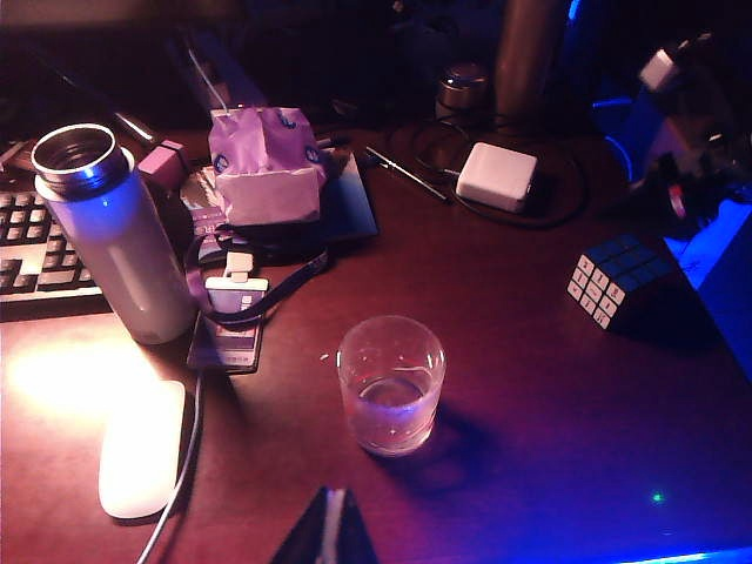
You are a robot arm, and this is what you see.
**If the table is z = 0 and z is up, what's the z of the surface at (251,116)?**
8.2 cm

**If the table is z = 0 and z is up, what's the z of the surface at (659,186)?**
17.3 cm

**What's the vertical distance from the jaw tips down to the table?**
32.9 cm

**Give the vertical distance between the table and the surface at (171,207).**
2.9 cm

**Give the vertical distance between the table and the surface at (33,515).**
0.0 cm

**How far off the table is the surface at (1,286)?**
2.0 cm

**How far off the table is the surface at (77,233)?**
14.6 cm

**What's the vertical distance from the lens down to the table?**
42.7 cm

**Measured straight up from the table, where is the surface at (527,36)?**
12.5 cm

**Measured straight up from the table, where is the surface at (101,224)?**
15.3 cm

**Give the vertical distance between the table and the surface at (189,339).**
0.0 cm

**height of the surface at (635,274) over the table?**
6.0 cm

